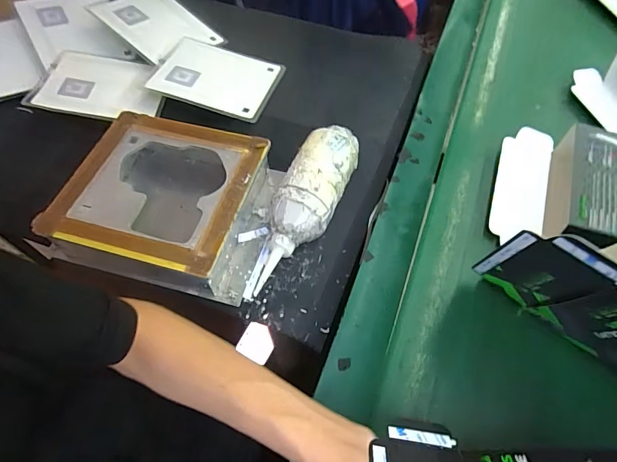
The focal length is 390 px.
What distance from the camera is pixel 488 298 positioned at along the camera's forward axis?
0.44 meters

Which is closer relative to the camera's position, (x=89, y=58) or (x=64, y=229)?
(x=64, y=229)

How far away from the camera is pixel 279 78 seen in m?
0.63

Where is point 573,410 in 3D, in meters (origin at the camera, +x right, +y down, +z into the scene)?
(0.266, 0.181, 0.393)

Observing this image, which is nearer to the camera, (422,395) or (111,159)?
(422,395)

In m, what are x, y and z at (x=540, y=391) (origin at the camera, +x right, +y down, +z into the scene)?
(0.243, 0.169, 0.410)

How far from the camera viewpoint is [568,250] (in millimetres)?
270

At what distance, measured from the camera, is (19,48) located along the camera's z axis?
61.3 cm

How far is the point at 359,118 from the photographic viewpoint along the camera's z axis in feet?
1.95

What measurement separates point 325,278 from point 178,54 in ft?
1.35

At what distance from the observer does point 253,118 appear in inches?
20.95

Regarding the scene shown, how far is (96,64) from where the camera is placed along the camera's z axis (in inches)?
23.69

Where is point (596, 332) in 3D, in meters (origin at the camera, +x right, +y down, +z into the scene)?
(0.240, 0.085, 0.329)

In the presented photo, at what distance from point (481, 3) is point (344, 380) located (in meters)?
0.69

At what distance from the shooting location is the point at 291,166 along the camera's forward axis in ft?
1.54

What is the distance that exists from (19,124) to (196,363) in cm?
51.5

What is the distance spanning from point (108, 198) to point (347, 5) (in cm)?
74.6

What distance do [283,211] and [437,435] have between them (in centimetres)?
26.2

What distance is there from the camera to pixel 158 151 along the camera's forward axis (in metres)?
0.56

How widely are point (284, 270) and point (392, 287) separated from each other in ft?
0.41

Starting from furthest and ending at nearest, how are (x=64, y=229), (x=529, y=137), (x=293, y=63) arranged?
(x=293, y=63)
(x=529, y=137)
(x=64, y=229)

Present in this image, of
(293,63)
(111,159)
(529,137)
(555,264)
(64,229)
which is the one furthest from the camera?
(293,63)

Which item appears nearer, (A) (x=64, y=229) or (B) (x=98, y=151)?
(A) (x=64, y=229)
